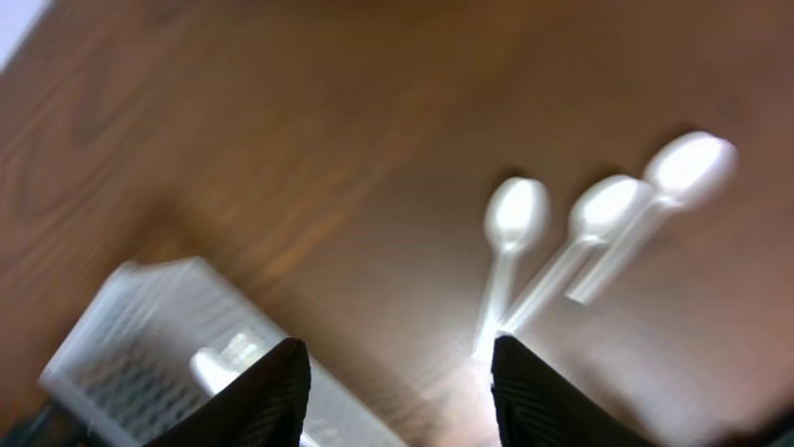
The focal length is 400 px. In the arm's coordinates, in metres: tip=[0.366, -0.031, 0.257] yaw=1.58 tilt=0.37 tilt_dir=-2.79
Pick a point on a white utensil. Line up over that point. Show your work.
White utensil: pixel (613, 198)
Going straight down, the gripper lands at: (434, 235)
Error right in the image ~ 0.150 m
Error up in the image ~ 0.035 m
Image right, in the arm's axes = (cos(yaw), sin(yaw)) = (cos(1.58), sin(1.58)) = (-0.009, 1.000)
Image up, in the arm's axes = (-sin(yaw), cos(yaw)) = (-1.000, -0.009)
Move = error right * image right + error up * image up = 0.150 * (-0.009, 1.000) + 0.035 * (-1.000, -0.009) = (-0.036, 0.150) m
Goal = tip + move = (0.366, -0.031) + (-0.036, 0.150) = (0.330, 0.119) m
Length of the move = sqrt((-0.036)**2 + 0.150**2) = 0.154 m
Lined up to begin with (within 0.02 m)? 0.154 >= 0.02, so no
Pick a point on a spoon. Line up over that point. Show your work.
Spoon: pixel (690, 167)
Going straight down, the gripper lands at: (434, 235)
Error right in the image ~ 0.209 m
Error up in the image ~ 0.061 m
Image right, in the arm's axes = (cos(yaw), sin(yaw)) = (cos(1.58), sin(1.58)) = (-0.009, 1.000)
Image up, in the arm's axes = (-sin(yaw), cos(yaw)) = (-1.000, -0.009)
Move = error right * image right + error up * image up = 0.209 * (-0.009, 1.000) + 0.061 * (-1.000, -0.009) = (-0.063, 0.208) m
Goal = tip + move = (0.366, -0.031) + (-0.063, 0.208) = (0.303, 0.177) m
Length of the move = sqrt((-0.063)**2 + 0.208**2) = 0.217 m
Lined up to begin with (within 0.02 m)? 0.217 >= 0.02, so no
